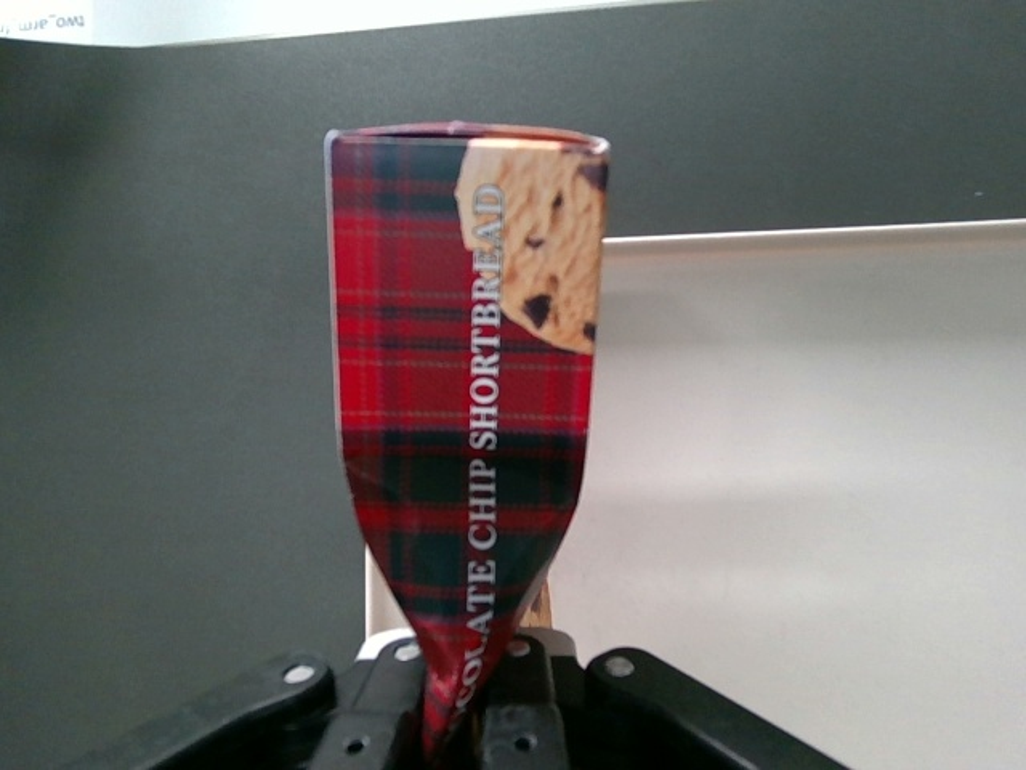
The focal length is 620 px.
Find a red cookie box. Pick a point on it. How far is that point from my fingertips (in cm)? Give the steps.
Where the fingertips would meet: at (471, 592), depth ≈ 16.3 cm
Red cookie box: at (464, 417), depth ≈ 8.2 cm
Ahead = object depth - fingertip depth = 8.2 - 16.3 = -8.1 cm
Right of the fingertips ≈ 0.5 cm
Down from the fingertips ≈ -4.9 cm
Straight-line distance = √(ahead² + right² + down²) = √((-8.1)² + 0.5² + (-4.9)²) = 9.5 cm
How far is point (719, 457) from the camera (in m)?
0.267
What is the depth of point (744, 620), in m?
0.261
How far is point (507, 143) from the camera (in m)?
0.075
